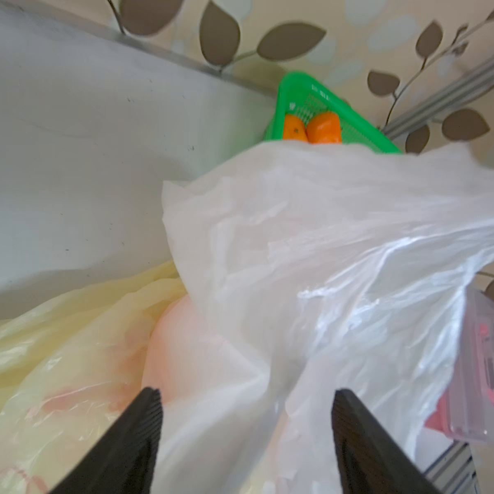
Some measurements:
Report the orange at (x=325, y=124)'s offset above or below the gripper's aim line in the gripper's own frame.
It's 50 mm up in the gripper's frame.

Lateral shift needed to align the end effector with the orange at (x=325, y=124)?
From here, 126 mm to the right.

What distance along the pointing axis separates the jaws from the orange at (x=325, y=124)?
I'd say 425 mm.

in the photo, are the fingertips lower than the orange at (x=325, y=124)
Yes.

